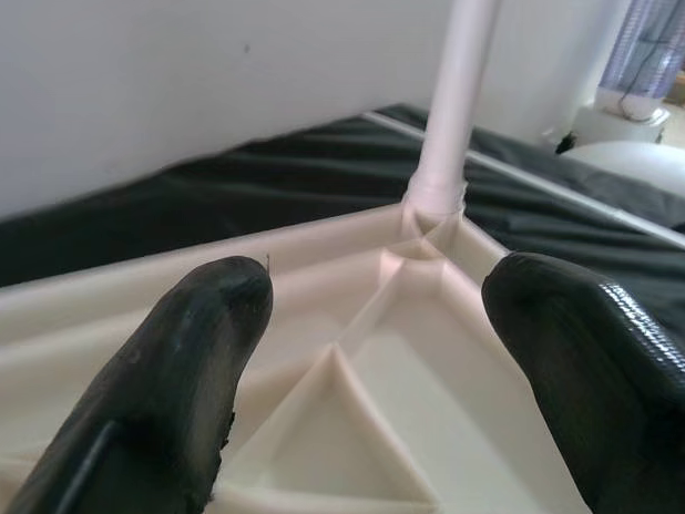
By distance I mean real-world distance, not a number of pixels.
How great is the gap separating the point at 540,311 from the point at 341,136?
547mm

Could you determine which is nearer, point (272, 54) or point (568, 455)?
point (568, 455)

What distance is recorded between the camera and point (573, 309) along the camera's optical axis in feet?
0.23

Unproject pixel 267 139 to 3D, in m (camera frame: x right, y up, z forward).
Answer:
(-0.091, 0.144, 0.551)

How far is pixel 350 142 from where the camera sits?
0.59 meters

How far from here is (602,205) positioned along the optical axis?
0.52 meters

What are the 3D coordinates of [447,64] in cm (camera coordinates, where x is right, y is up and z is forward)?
(7.2, 13.2, 30.8)

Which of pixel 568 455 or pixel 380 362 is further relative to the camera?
pixel 380 362

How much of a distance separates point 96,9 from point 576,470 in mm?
435

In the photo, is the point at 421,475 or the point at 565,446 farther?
the point at 421,475

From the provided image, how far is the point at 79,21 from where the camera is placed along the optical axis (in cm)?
35.1

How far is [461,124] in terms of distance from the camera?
324 millimetres

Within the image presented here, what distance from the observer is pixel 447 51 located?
1.001 ft

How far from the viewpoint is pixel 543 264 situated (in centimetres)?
8.5

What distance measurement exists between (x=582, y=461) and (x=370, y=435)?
181mm

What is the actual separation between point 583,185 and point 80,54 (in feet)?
1.83

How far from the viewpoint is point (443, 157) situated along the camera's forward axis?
0.33m

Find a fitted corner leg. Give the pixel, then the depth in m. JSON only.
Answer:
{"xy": [457, 103], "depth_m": 0.317}
